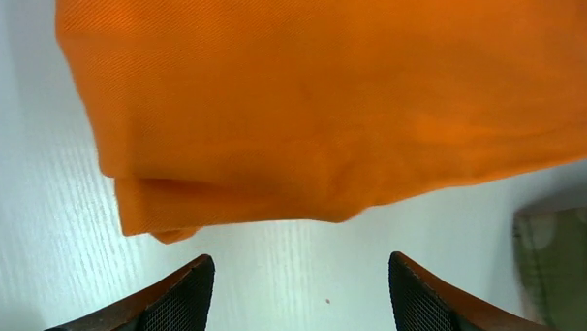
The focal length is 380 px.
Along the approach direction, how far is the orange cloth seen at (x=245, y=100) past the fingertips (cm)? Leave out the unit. 10.2
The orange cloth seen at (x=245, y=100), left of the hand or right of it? left
